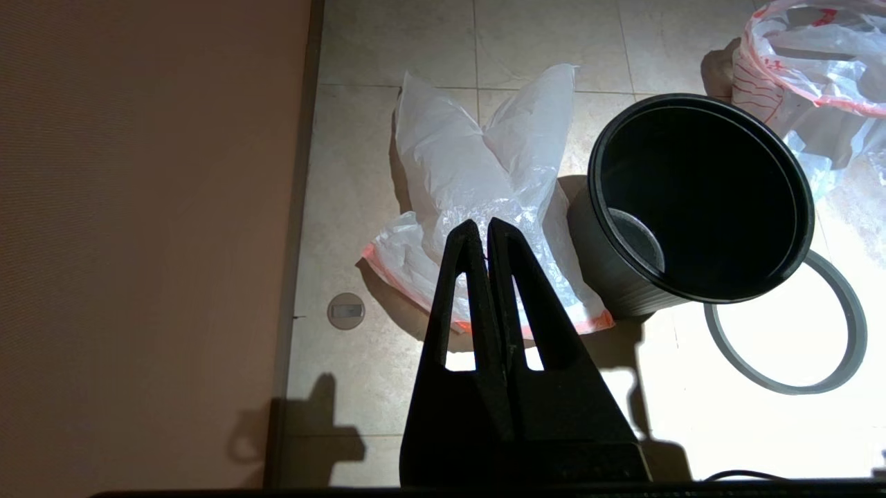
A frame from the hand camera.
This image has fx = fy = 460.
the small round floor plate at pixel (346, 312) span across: 2.4 inches
